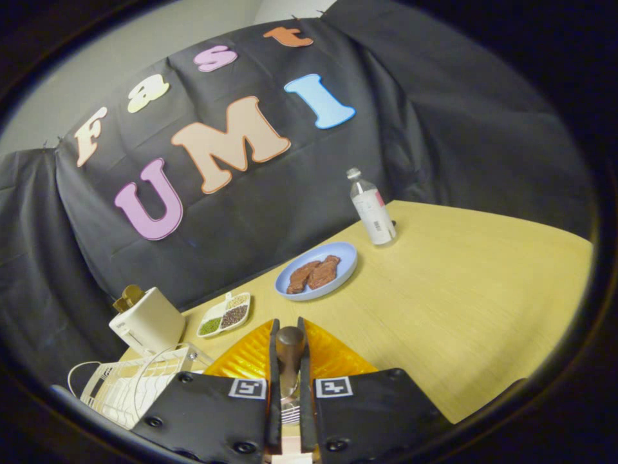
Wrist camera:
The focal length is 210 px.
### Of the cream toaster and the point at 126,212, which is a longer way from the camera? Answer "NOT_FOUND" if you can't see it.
the point at 126,212

